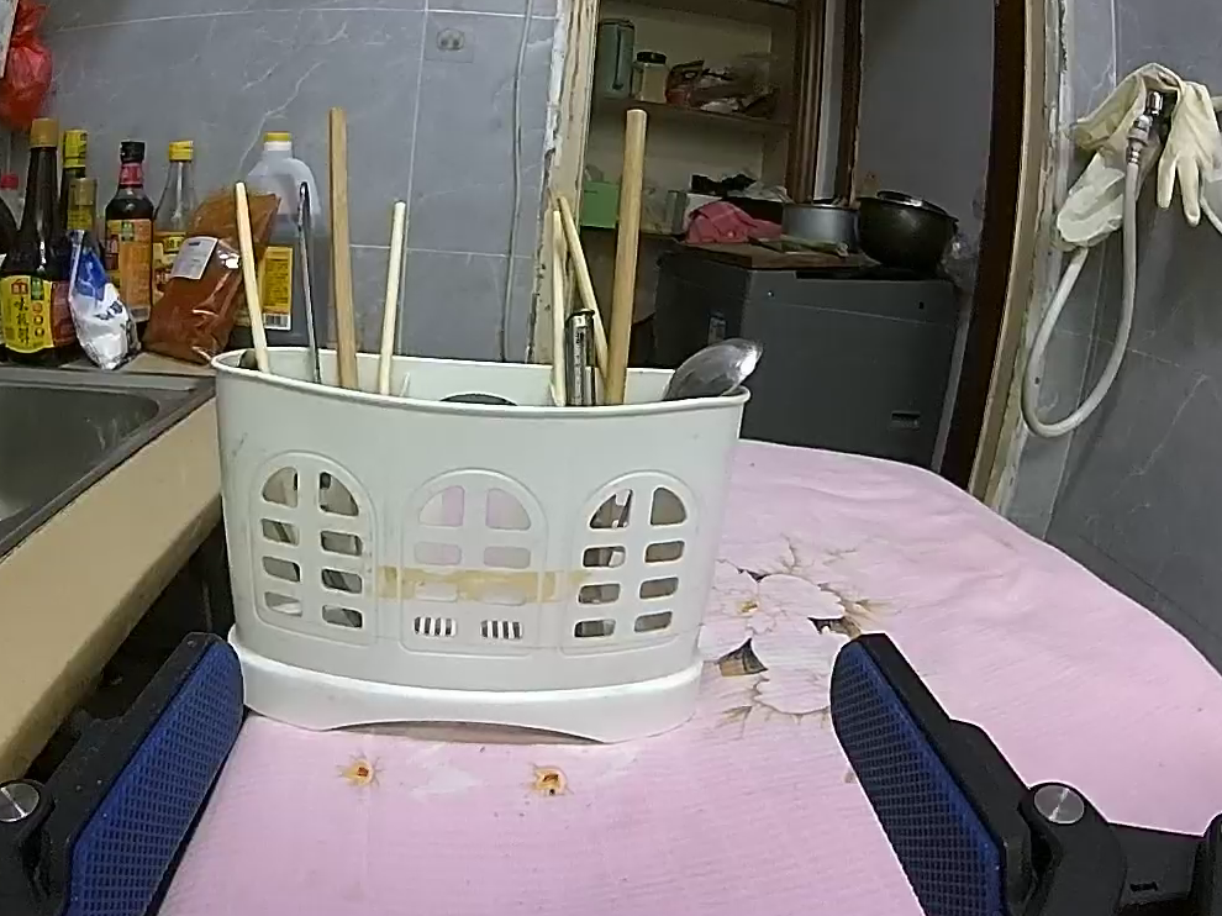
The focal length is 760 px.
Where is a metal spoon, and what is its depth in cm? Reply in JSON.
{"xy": [720, 369], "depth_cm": 25.8}
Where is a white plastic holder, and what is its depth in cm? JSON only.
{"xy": [432, 558], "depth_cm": 23.6}
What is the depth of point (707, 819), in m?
0.220
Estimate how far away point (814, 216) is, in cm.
153.1
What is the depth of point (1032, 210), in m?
0.908
